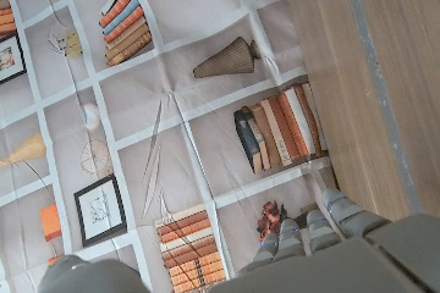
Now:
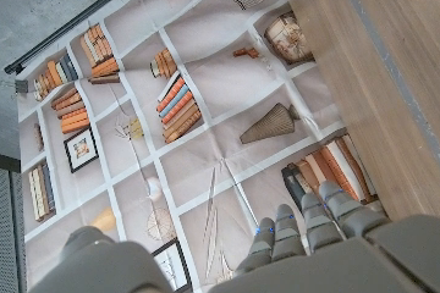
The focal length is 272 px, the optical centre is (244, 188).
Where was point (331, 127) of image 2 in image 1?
[292, 73]
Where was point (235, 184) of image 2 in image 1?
[182, 123]
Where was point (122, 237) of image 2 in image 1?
[52, 167]
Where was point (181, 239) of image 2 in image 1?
[118, 176]
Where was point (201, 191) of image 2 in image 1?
[144, 125]
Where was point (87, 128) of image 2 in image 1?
[13, 35]
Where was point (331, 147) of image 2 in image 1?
[289, 94]
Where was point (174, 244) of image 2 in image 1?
[110, 181]
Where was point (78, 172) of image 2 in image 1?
[2, 88]
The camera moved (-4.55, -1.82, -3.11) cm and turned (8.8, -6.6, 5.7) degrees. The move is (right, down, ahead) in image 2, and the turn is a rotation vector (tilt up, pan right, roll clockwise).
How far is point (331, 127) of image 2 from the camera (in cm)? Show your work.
Match in image 1: (292, 73)
Lens distortion: small, but non-square pixels can throw off triangulation
Depth ≈ 57.1 cm
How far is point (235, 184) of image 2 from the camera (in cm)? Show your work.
Match in image 1: (182, 123)
Lens distortion: small, but non-square pixels can throw off triangulation
Depth ≈ 58.9 cm
